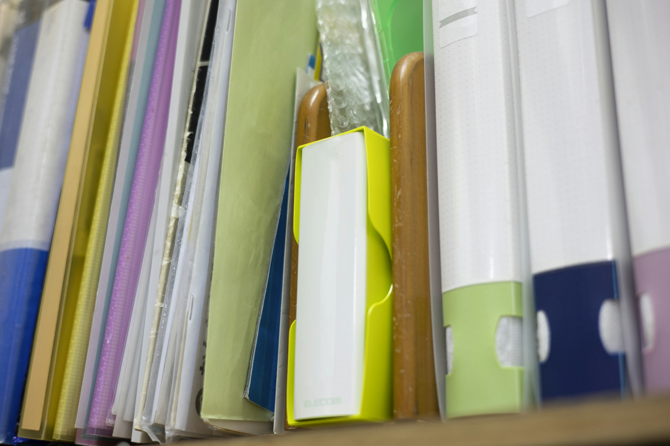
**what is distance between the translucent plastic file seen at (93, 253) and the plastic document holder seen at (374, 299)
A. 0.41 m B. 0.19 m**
B. 0.19 m

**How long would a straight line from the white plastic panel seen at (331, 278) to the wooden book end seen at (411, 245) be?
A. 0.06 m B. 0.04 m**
B. 0.04 m

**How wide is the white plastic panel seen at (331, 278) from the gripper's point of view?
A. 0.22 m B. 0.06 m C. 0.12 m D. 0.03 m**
D. 0.03 m

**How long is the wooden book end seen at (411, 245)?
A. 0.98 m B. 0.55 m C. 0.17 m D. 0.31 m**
C. 0.17 m

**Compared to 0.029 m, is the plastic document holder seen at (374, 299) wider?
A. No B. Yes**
B. Yes

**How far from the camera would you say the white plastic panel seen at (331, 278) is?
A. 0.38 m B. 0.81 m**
A. 0.38 m

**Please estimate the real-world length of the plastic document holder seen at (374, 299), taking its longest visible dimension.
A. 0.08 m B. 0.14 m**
B. 0.14 m

